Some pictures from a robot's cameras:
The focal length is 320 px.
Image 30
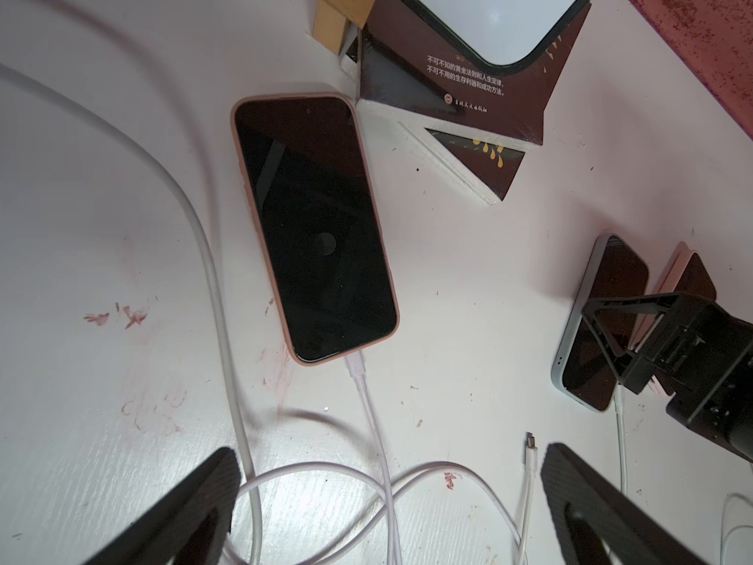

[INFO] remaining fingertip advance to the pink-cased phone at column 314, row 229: 12.3 centimeters
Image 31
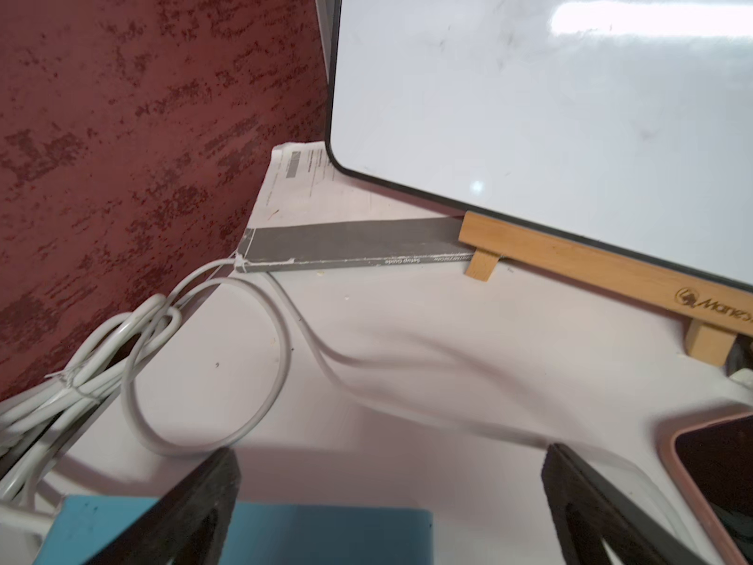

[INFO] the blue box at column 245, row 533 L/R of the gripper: Left
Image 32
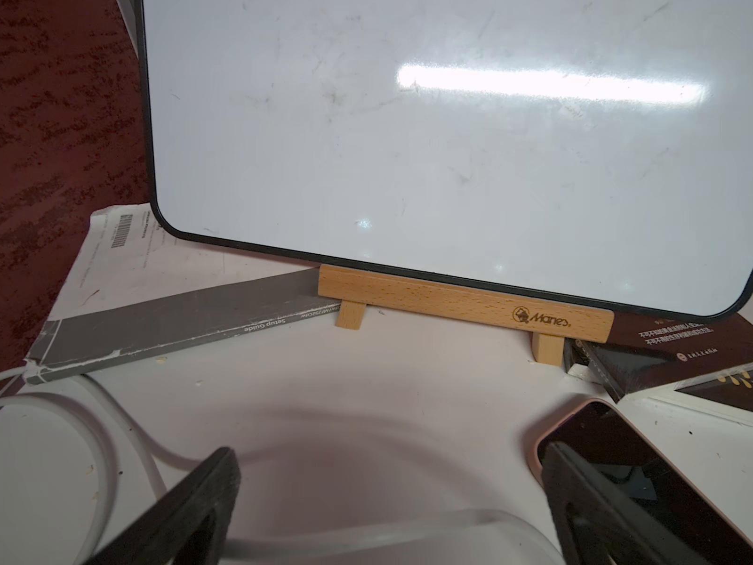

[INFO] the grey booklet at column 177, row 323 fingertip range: 20.7 centimeters
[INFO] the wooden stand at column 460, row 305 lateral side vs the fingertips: Right
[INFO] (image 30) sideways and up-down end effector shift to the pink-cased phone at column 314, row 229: Left by 4.7 centimeters, up by 2.6 centimeters
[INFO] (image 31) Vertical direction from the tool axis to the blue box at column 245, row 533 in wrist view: Down
